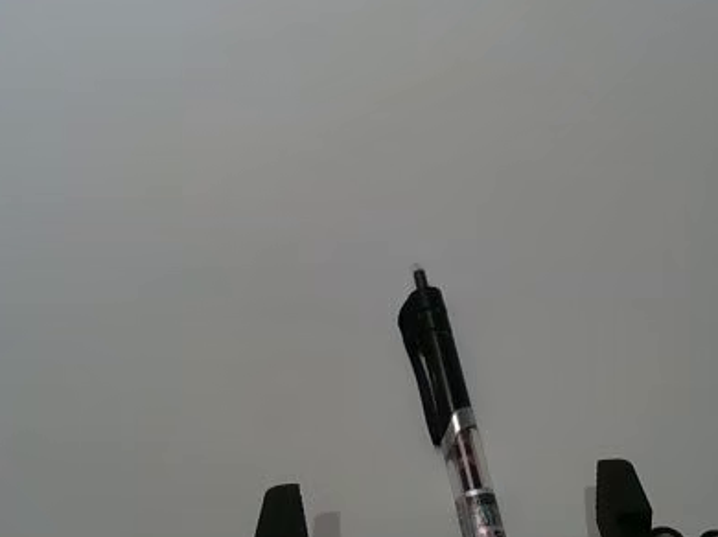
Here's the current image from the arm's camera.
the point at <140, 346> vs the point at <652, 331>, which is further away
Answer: Looks like the point at <140, 346>.
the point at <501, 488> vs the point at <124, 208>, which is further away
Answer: Looks like the point at <124, 208>.
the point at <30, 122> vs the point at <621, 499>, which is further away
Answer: Looks like the point at <30, 122>.
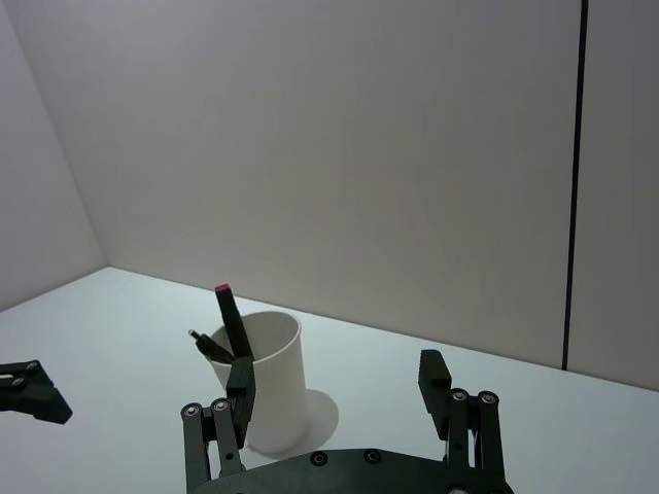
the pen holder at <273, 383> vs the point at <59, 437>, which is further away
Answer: Looks like the point at <59, 437>.
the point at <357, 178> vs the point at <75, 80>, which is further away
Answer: Looks like the point at <75, 80>.
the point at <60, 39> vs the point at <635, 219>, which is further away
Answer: Looks like the point at <60, 39>.
